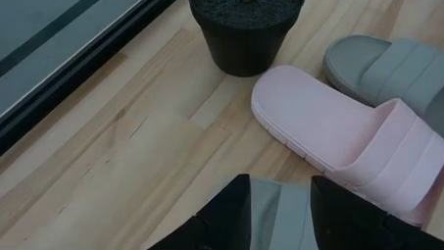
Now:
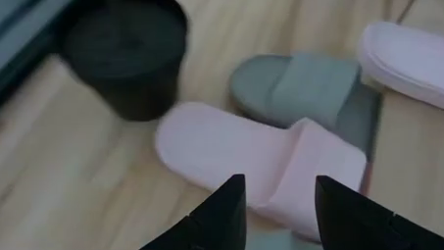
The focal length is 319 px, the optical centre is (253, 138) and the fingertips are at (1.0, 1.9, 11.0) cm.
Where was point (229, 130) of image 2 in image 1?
[318, 98]
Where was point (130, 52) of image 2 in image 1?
[248, 9]
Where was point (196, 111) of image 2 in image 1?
[292, 75]
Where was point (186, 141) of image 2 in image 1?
[279, 99]
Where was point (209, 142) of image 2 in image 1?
[299, 104]
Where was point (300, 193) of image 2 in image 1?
[379, 166]
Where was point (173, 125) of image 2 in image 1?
[270, 83]
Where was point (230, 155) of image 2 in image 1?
[315, 120]
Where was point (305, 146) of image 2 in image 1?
[392, 125]
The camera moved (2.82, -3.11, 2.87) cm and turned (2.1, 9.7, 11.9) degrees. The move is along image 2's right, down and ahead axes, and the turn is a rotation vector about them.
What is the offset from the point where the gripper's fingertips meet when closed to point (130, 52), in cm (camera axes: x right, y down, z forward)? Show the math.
In image 1: (248, 9)
Lens distortion: small
Corrected for the turn = (248, 9) rotated by (-2.1, -9.7, -11.9) degrees = (168, 29)
Disparity in x = 168 - 130 = 38 px
Pixels from centre = 168 - 253 = -85 px
Depth = (focal length × move right - pixels from centre × move ahead) / disparity = (319 × 2.82 - (-85) × 2.87) / 38 = (899.58 - (-243.95)) / 38 = 1143.53 / 38 = 30.1 cm
Right of the camera = (x - centre x) × depth / focal length = (130 - 253) × 30.1 / 319 = -11.6 cm
Down from the camera = (y - centre y) × depth / focal length = (52 - 138) × 30.1 / 319 = -8.1 cm
Offset = (right, down, depth) - fingertips = (-11.6, -8.1, 30.1) - (1.0, 1.9, 11.0) = (-12.6, -10.0, 19.1) cm
Is that point where the fingertips would close? no
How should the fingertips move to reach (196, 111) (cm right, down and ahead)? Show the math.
In image 1: (292, 75)
Lens distortion: small
Corrected for the turn = (292, 75) rotated by (-2.1, -9.7, -11.9) degrees = (226, 86)
Disparity in x = 226 - 196 = 30 px
Pixels from centre = 226 - 253 = -27 px
Depth = (focal length × move right - pixels from centre × move ahead) / disparity = (319 × 2.82 - (-27) × 2.87) / 30 = (899.58 - (-77.49)) / 30 = 977.07 / 30 = 32.6 cm
Right of the camera = (x - centre x) × depth / focal length = (196 - 253) × 32.6 / 319 = -5.8 cm
Down from the camera = (y - centre y) × depth / focal length = (111 - 138) × 32.6 / 319 = -2.8 cm
Offset = (right, down, depth) - fingertips = (-5.8, -2.8, 32.6) - (1.0, 1.9, 11.0) = (-6.8, -4.7, 21.6) cm
Is that point where the fingertips would close? no
